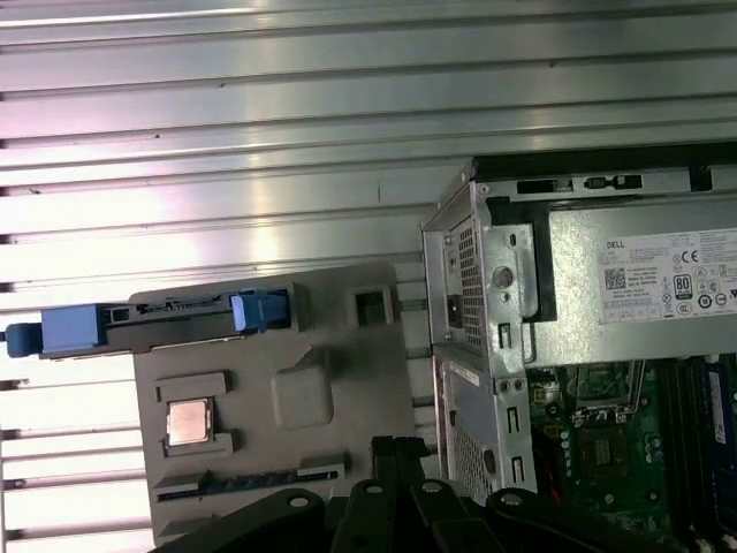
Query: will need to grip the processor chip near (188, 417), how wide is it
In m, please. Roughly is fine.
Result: about 0.03 m
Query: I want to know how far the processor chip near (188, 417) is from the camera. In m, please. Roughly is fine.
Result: about 0.36 m
